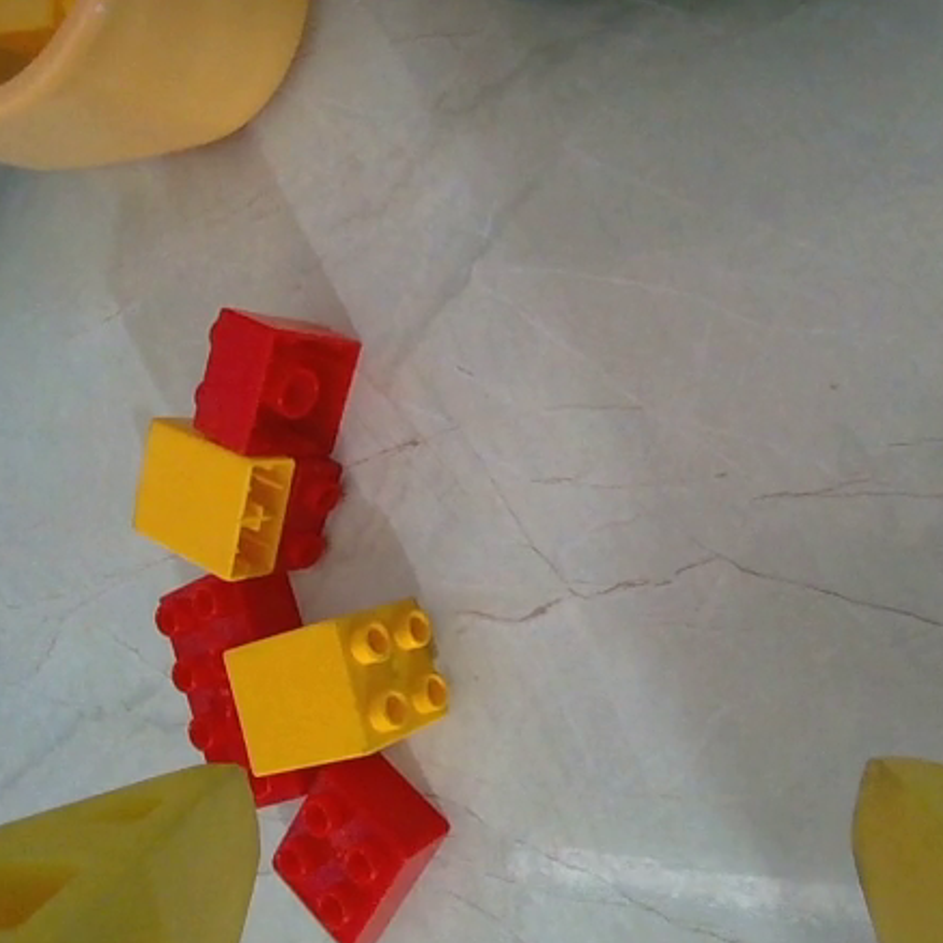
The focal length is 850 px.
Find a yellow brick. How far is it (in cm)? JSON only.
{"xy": [212, 504], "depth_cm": 20.8}
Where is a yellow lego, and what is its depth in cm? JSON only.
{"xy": [330, 690], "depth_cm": 19.3}
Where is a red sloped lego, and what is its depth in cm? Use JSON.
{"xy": [364, 834], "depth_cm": 20.8}
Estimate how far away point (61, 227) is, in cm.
28.1
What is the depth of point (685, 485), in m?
0.18
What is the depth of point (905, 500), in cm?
16.3
